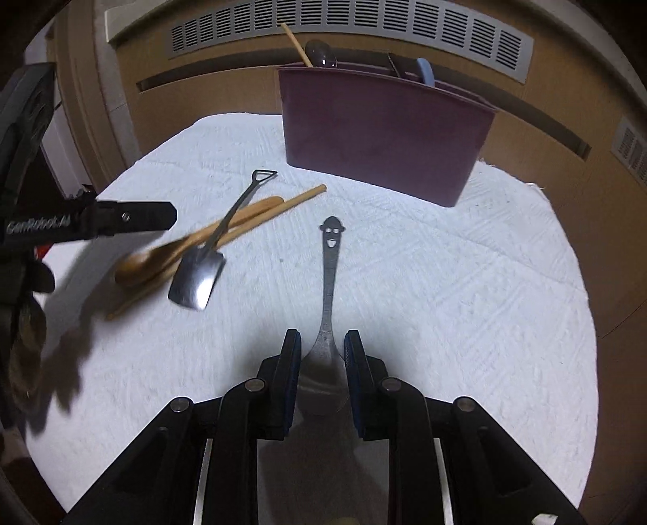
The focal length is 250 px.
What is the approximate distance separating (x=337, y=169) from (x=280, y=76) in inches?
4.10

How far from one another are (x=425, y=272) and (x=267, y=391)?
0.417ft

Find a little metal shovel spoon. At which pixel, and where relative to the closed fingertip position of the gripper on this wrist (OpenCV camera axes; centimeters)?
[202, 275], offset (-7.6, -3.6, 1.6)

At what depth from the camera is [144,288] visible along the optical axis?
0.142 metres

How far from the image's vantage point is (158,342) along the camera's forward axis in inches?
4.79

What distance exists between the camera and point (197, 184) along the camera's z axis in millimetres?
218

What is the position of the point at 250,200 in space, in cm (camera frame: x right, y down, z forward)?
(-6.0, -6.3, 20.0)

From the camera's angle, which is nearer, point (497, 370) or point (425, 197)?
point (497, 370)

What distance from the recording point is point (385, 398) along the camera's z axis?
7.3 cm

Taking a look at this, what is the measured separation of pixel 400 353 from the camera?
0.407 feet

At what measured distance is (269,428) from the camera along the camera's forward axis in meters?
0.064

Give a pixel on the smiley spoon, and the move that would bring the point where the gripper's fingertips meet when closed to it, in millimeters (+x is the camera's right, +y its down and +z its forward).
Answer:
(330, 275), offset (5, -36, 25)

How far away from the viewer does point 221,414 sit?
62mm

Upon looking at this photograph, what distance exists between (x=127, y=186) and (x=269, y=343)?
27.8 cm

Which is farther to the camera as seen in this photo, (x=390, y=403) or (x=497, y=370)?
(x=497, y=370)

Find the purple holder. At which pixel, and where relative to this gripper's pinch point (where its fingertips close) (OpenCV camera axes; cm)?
(384,133), offset (5.0, -15.1, 4.6)

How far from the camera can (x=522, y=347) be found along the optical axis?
0.121 m

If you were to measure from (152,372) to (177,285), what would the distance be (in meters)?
0.058

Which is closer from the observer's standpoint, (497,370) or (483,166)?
(497,370)

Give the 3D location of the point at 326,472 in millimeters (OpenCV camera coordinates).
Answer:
(2, 91, 87)
